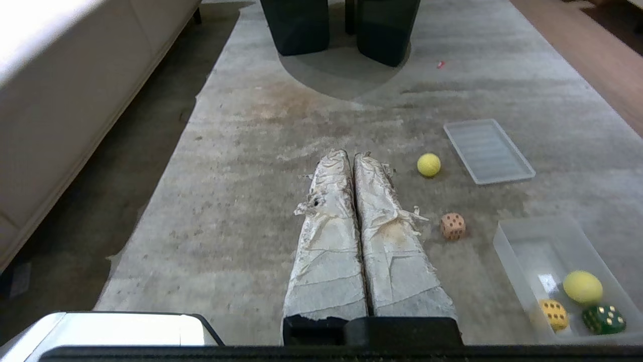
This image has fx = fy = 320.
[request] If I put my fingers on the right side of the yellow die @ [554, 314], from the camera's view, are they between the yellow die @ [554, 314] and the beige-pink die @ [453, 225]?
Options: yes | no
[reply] no
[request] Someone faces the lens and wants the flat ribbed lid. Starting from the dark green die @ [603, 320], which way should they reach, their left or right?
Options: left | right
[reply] right
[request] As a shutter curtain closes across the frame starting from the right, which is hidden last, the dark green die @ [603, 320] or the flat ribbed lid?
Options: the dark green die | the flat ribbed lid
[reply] the flat ribbed lid
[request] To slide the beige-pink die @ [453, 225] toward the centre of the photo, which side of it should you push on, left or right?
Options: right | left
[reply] right
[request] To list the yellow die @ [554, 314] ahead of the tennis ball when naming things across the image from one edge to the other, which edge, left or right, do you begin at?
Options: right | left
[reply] right
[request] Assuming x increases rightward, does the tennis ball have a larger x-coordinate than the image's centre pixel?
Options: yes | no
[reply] yes
